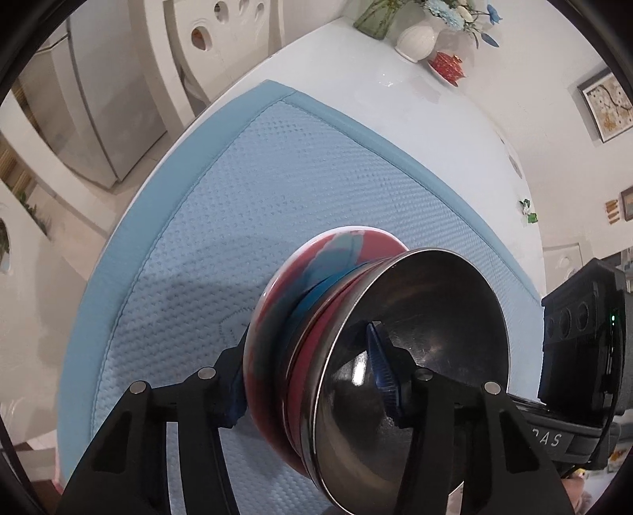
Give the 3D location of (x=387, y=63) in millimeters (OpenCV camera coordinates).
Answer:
(149, -415, 350)

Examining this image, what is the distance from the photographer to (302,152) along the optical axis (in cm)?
19.2

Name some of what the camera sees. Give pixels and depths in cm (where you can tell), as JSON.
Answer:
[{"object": "blue mat", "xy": [237, 206], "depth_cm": 16.1}, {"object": "white vase", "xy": [415, 40]}, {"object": "white table", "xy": [435, 118], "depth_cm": 33.4}, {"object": "green glass vase", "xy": [376, 17]}, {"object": "white patterned bowl", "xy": [276, 317], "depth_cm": 9.9}, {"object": "steel bowl", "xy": [427, 356], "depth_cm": 13.6}]

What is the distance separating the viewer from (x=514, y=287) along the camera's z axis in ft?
0.94

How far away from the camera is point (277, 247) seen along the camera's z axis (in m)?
0.17

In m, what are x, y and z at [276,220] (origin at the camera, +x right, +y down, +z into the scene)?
(-0.027, -0.033, 0.170)

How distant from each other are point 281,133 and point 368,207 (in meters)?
0.10

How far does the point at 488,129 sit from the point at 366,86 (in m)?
0.50

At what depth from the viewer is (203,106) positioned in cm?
25.7

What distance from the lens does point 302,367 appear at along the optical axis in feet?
0.28

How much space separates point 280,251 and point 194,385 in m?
0.11

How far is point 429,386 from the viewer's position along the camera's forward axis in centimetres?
6.9

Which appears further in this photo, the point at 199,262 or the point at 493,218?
the point at 493,218

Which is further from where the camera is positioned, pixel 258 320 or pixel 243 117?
pixel 243 117

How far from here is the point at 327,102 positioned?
0.23 metres

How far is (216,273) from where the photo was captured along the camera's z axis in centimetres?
14.6

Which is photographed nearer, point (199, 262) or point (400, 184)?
point (199, 262)

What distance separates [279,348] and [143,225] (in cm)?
12.1
